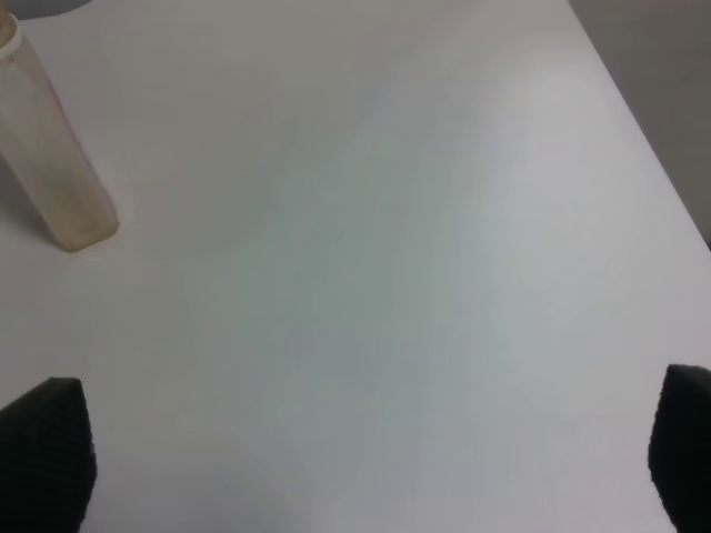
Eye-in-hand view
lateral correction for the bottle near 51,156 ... Left.
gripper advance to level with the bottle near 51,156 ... 34.3 cm.
